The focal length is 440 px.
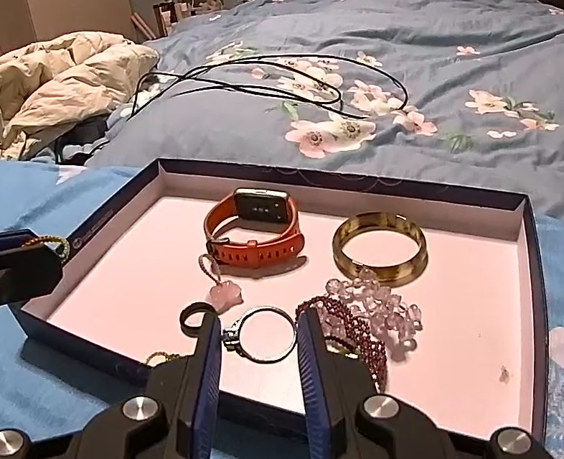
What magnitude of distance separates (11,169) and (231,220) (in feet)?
1.083

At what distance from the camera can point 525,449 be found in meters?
0.066

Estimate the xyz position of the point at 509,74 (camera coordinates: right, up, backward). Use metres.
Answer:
(0.520, 0.344, -0.858)

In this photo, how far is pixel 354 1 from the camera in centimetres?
129.5

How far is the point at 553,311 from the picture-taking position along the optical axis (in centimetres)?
22.1

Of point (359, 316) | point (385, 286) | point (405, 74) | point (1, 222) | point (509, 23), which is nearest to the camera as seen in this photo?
point (359, 316)

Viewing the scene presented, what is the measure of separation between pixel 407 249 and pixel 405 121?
0.443 meters

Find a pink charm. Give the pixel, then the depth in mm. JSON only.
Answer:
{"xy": [222, 294], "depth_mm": 258}

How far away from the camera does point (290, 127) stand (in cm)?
59.3

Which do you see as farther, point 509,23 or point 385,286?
point 509,23

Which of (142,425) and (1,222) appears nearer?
(142,425)

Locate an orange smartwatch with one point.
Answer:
[255, 235]

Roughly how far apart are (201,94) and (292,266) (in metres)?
0.462

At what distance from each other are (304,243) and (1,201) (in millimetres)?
333

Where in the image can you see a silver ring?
(267, 333)

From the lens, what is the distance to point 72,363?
0.231 m

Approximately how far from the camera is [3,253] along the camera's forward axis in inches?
4.93

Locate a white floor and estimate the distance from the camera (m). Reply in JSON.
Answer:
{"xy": [506, 332], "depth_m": 0.217}

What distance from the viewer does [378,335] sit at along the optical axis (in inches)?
9.01

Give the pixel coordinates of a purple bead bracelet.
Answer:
(348, 321)

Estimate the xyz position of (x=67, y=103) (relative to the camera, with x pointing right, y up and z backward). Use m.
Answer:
(-0.428, 0.251, -0.783)

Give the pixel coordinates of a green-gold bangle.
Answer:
(380, 253)

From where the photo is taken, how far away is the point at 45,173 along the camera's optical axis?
0.441 metres
